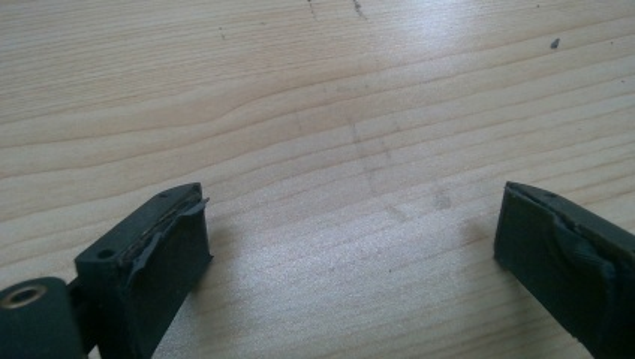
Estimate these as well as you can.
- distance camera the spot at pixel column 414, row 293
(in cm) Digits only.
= 10.1
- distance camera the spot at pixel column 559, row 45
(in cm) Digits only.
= 14.3
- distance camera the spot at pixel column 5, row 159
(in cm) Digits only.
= 12.0
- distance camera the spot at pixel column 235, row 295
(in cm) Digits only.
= 10.1
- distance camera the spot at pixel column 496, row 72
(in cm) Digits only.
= 13.7
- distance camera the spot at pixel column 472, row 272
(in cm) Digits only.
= 10.4
